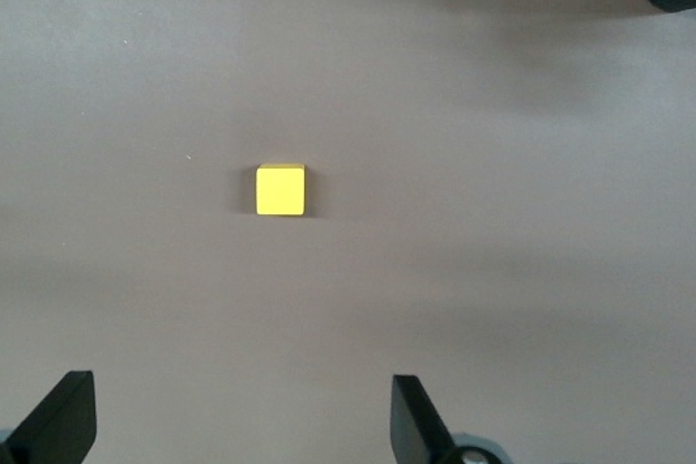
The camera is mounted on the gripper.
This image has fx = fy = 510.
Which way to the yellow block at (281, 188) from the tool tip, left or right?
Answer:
right
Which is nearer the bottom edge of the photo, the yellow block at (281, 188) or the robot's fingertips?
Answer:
the robot's fingertips
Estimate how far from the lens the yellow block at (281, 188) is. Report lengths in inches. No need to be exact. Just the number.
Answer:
21
